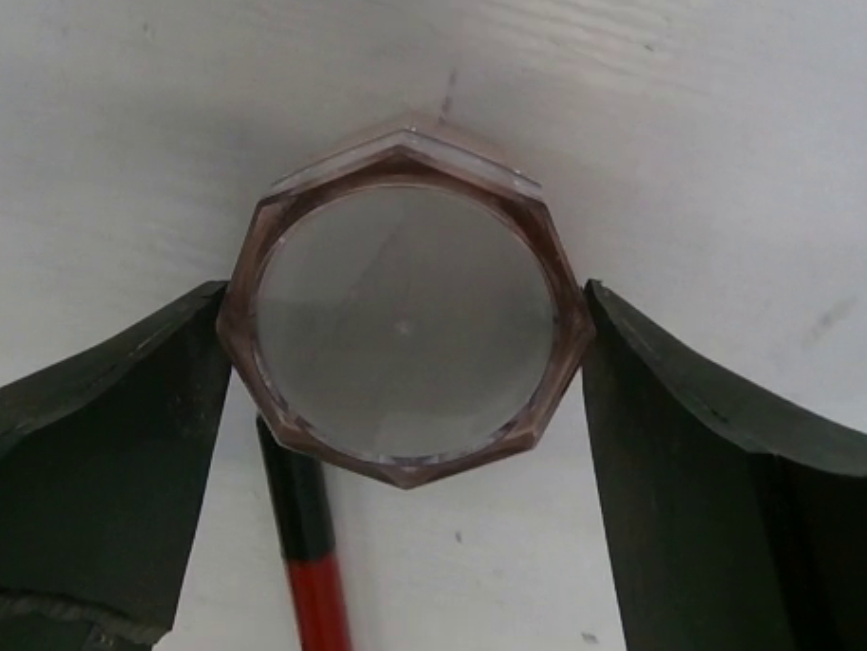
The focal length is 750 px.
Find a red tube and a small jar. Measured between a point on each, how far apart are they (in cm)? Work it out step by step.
Red tube: at (306, 572), depth ≈ 18.0 cm
Small jar: at (401, 334), depth ≈ 13.0 cm
Offset in the image plane ≈ 7.0 cm
Depth offset = 18.0 - 13.0 = 5.0 cm
Distance = sqrt(offset in the image plane^2 + depth offset^2) = sqrt(7.0^2 + 5.0^2) = 8.6 cm
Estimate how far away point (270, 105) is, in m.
0.16
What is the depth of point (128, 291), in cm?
16.7
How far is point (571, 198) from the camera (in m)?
0.17
